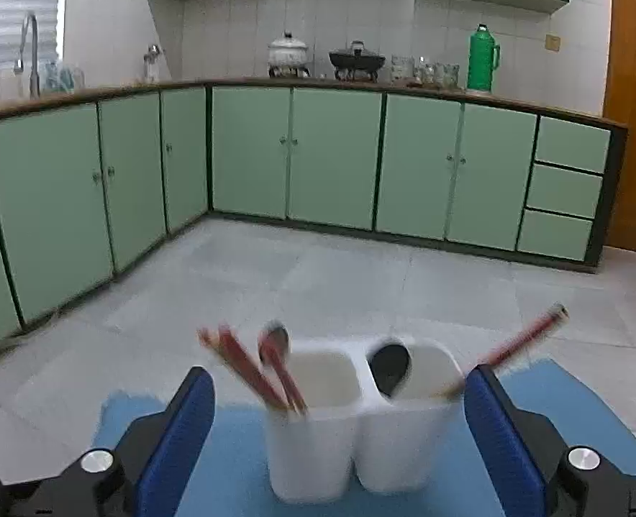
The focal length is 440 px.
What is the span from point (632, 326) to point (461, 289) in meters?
0.785

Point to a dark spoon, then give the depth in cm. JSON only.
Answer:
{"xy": [390, 364], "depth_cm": 33.5}

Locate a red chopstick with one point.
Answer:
(519,342)

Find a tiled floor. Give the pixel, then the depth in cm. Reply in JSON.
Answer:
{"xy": [411, 292], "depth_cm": 175.9}

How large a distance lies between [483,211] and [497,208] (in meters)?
0.073

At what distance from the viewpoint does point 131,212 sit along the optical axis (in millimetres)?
1746

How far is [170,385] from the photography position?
117.7cm

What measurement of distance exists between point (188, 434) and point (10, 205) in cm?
142.7

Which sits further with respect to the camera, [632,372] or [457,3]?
[457,3]

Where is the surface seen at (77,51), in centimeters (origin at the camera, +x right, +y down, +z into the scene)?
(-123.6, -104.4, 181.9)

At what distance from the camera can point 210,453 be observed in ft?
1.242

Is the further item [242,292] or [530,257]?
[530,257]

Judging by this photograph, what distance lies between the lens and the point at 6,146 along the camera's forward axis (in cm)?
108.3

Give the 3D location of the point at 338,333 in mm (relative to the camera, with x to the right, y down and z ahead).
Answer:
(68, 253, 1475)

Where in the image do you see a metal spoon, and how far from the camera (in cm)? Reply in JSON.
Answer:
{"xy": [276, 342], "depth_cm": 31.5}

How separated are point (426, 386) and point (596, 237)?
2005 millimetres

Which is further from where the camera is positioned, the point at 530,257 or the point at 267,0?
the point at 267,0

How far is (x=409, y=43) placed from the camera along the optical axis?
2.280m

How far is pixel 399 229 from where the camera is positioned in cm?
218.3

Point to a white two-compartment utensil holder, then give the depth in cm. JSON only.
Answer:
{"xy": [361, 428], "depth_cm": 29.7}

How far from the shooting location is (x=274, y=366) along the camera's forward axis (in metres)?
0.305

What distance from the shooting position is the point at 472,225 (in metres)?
2.057
